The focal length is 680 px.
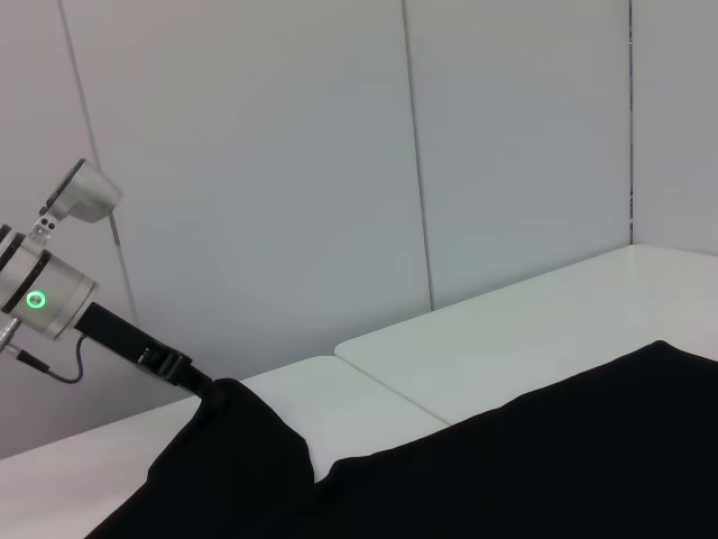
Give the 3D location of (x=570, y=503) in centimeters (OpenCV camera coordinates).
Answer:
(15.4, 17.4, 51.3)

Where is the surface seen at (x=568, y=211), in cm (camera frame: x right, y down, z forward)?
(31.5, -9.3, 105.9)

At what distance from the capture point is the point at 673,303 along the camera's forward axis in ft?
2.849

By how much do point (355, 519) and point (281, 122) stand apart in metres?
0.484

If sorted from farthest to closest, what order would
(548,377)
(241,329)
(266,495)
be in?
(241,329)
(548,377)
(266,495)

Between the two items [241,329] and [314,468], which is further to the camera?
[241,329]

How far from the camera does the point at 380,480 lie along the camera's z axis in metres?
0.574

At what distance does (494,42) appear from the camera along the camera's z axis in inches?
36.44

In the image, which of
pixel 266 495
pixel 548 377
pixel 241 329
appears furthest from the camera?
pixel 241 329

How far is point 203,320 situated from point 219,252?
87mm

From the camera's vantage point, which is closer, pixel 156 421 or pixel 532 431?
pixel 532 431

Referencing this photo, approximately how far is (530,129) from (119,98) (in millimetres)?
561

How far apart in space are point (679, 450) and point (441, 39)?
1.895ft

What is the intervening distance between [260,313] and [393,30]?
394mm

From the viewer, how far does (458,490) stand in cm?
54.6

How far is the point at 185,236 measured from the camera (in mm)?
806

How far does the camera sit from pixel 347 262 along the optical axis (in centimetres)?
90.4

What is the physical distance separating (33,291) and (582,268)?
0.788 m

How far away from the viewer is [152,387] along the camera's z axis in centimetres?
82.9

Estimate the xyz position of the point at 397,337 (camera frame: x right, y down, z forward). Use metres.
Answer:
(0.042, 0.086, 0.885)

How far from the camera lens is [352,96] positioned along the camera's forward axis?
855mm

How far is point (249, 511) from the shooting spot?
0.554 metres
